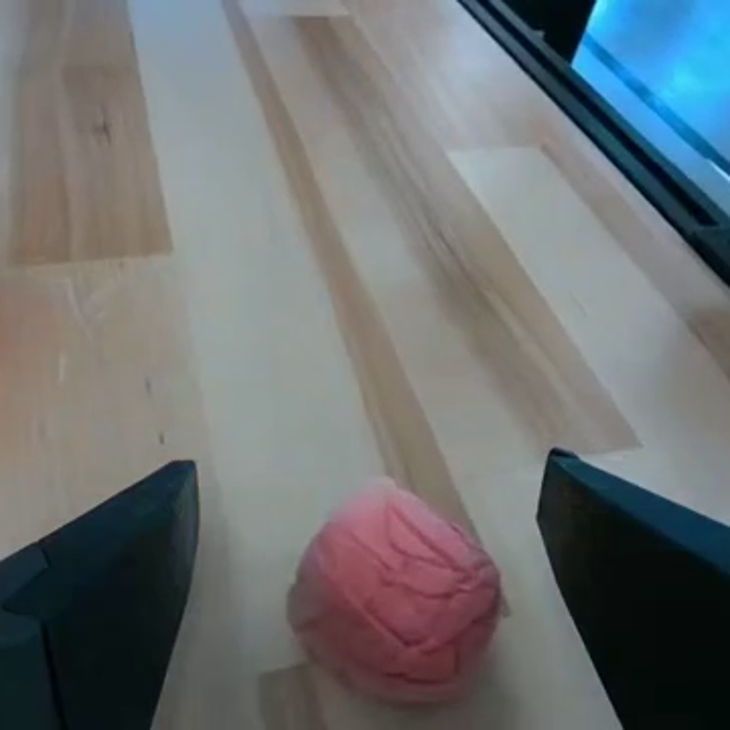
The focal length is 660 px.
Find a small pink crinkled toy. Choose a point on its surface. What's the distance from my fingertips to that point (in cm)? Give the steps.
Where the fingertips would meet: pixel (365, 487), depth ≈ 11.0 cm
Small pink crinkled toy: pixel (394, 595), depth ≈ 8.9 cm
Forward = object depth − fingertip depth = 8.9 − 11.0 = -2.1 cm
Right of the fingertips ≈ 0.2 cm
Down from the fingertips ≈ 1.1 cm
Total distance = √(forward² + right² + down²) = √((-2.1)² + 0.2² + 1.1²) = 2.4 cm
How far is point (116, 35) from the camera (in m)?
0.24
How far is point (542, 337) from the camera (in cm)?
15.9
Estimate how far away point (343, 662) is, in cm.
9.4
